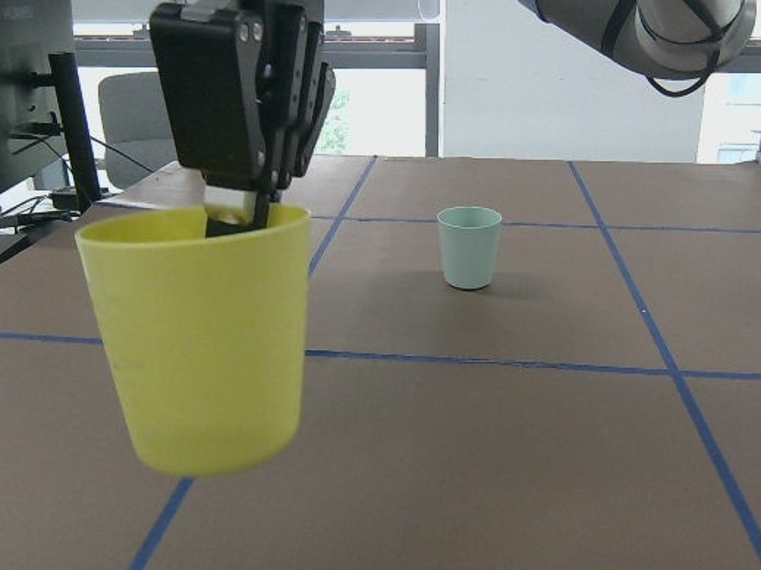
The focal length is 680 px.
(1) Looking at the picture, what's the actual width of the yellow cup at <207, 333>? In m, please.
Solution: 0.076 m, roughly.
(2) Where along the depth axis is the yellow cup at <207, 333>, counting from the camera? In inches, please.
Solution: 9.7 in or so.
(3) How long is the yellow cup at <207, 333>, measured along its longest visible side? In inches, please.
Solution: That's around 4.3 in.
